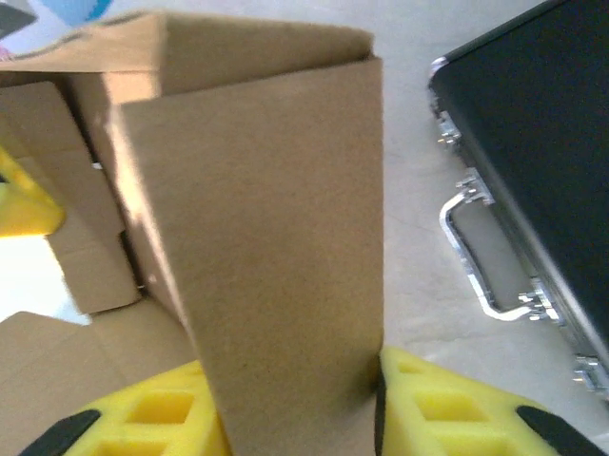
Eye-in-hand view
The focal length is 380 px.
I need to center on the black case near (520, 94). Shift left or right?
Right
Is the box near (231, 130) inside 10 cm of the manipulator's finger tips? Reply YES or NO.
YES
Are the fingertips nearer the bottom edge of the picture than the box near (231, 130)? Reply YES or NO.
YES
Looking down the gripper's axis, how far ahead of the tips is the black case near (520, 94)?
About 20.5 cm
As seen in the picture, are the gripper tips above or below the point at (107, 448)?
Above
